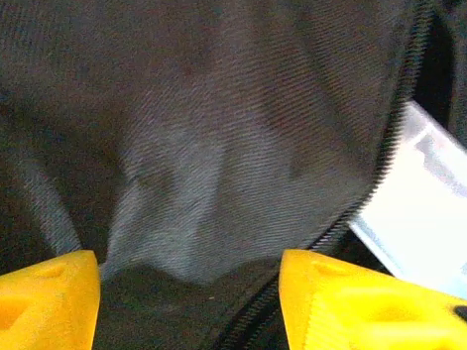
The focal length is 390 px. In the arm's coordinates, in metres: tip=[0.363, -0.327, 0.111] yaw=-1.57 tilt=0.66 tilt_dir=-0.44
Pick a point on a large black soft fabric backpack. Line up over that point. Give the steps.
Large black soft fabric backpack: at (254, 86)
Spot straight below the gripper: (172, 258)
Error right in the picture ~ 0.018 m
Error up in the picture ~ 0.046 m
Picture right, in the arm's axes = (cos(yaw), sin(yaw)) = (cos(-1.57), sin(-1.57)) = (0.001, -1.000)
Picture up, in the arm's axes = (-sin(yaw), cos(yaw)) = (1.000, 0.001)
Move = error right * picture right + error up * picture up = 0.018 * (0.001, -1.000) + 0.046 * (1.000, 0.001) = (0.046, -0.018) m
New position = tip + move = (0.363, -0.327) + (0.046, -0.018) = (0.409, -0.345) m
Length of the move = sqrt(0.046**2 + (-0.018)**2) = 0.049 m
Lined up to begin with (within 0.02 m)? 0.049 >= 0.02, so no
